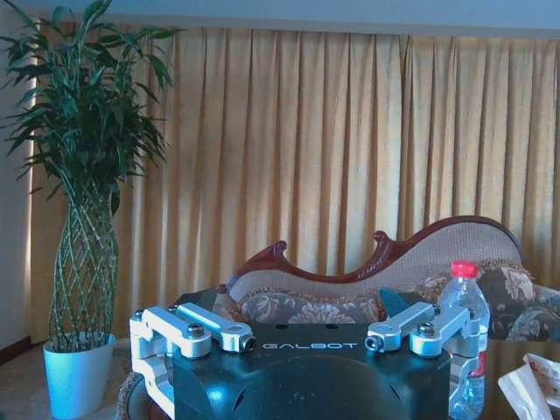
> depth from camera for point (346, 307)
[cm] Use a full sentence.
The estimated depth of point (346, 307) from the camera is 169.9 cm.
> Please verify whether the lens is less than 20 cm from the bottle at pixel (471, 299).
no
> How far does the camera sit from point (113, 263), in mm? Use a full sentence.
Measured from the camera, point (113, 263) is 1880 mm away.
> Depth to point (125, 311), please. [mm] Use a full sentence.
Point (125, 311) has a depth from the camera of 2426 mm.
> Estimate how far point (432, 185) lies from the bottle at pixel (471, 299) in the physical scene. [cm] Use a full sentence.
The distance separating the bottle at pixel (471, 299) and point (432, 185) is roughly 224.1 cm.
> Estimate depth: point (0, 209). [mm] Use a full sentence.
The estimated depth of point (0, 209) from the camera is 2201 mm.
